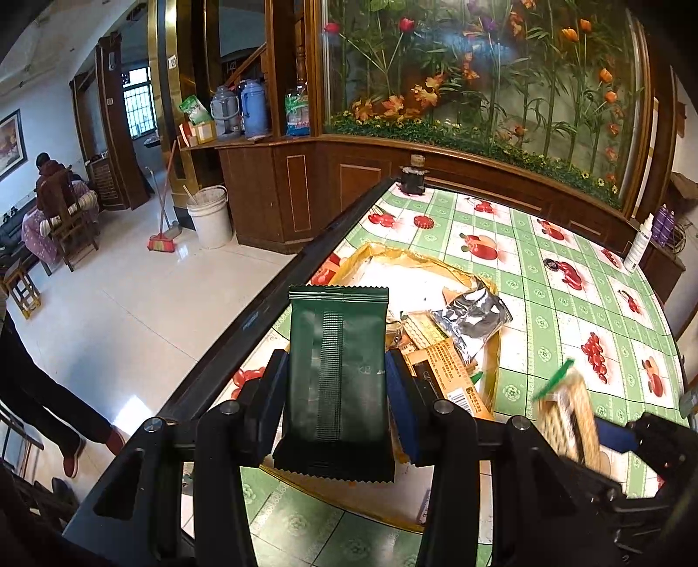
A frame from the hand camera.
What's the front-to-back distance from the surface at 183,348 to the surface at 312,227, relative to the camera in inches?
approx. 20 inches
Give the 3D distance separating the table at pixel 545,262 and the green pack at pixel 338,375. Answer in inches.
approx. 20 inches
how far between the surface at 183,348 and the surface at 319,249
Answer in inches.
approx. 45 inches
